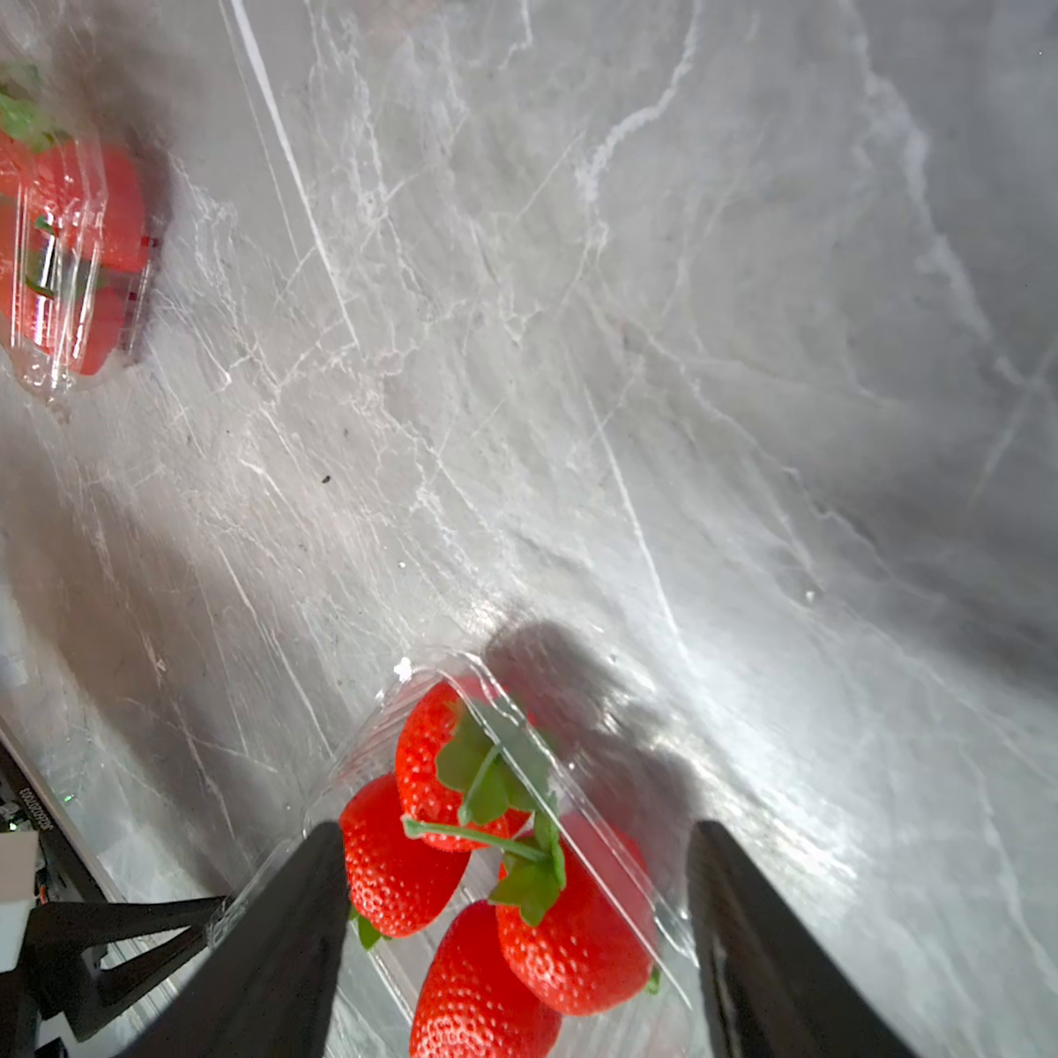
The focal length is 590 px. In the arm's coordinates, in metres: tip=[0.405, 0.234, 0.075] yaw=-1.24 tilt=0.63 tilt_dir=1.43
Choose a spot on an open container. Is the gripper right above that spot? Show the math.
Open container: at (366, 741)
Going straight down, the gripper lands at: (659, 694)
Offset right in the image ≈ -0.107 m
Offset up in the image ≈ -0.047 m
Image right, in the arm's axes = (cos(yaw), sin(yaw)) = (cos(-1.24), sin(-1.24)) = (0.325, -0.946)
Image up, in the arm's axes = (-sin(yaw), cos(yaw)) = (0.946, 0.325)
Move = offset right × image right + offset up × image up = -0.107 × (0.325, -0.946) + (-0.047) × (0.946, 0.325) = (-0.079, 0.086) m
Goal = tip + move = (0.405, 0.234) + (-0.079, 0.086) = (0.326, 0.320) m
Length of the move = √((-0.079)² + 0.086²) = 0.117 m
Lined up (within 0.02 m)? 0.117 ≥ 0.02, so no
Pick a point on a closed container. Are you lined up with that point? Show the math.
Closed container: at (47, 371)
Going straight down, the gripper lands at: (659, 694)
Offset right in the image ≈ -0.232 m
Offset up in the image ≈ 0.075 m
Image right, in the arm's axes = (cos(yaw), sin(yaw)) = (cos(-1.24), sin(-1.24)) = (0.325, -0.946)
Image up, in the arm's axes = (-sin(yaw), cos(yaw)) = (0.946, 0.325)
Move = offset right × image right + offset up × image up = -0.232 × (0.325, -0.946) + 0.075 × (0.946, 0.325) = (-0.004, 0.244) m
Goal = tip + move = (0.405, 0.234) + (-0.004, 0.244) = (0.401, 0.478) m
Length of the move = √((-0.004)² + 0.244²) = 0.244 m
Lined up (within 0.02 m)? 0.244 ≥ 0.02, so no
